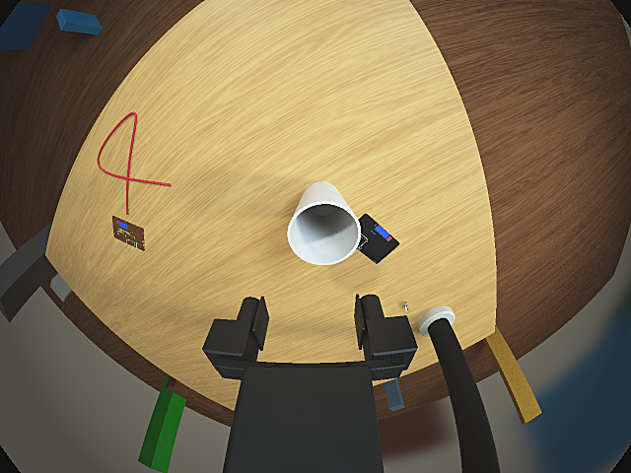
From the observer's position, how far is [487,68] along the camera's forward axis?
834 millimetres

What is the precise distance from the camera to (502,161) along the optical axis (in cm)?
110.9

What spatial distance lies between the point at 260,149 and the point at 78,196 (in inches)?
16.93

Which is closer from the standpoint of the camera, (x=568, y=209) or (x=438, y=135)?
(x=438, y=135)

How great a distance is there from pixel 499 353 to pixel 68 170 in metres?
4.295

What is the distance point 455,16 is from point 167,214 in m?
1.564

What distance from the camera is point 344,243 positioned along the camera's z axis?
271 mm

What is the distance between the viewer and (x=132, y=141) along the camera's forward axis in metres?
0.271

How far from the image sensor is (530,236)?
1387mm

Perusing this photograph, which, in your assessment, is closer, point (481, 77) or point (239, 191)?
point (239, 191)

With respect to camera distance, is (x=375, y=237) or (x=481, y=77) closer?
(x=375, y=237)

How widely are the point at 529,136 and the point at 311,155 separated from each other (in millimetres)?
1695

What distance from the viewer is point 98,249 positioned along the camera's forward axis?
1.239ft

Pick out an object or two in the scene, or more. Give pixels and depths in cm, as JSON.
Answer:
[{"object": "cup", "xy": [323, 227], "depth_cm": 31.8}, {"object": "card", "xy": [375, 239], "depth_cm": 36.6}]

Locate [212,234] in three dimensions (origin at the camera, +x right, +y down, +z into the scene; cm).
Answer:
(-16.9, -0.4, 36.0)

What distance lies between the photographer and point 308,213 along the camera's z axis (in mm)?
330

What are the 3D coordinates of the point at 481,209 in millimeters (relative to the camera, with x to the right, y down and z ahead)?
(290, -47, 338)

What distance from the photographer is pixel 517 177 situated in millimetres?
1156
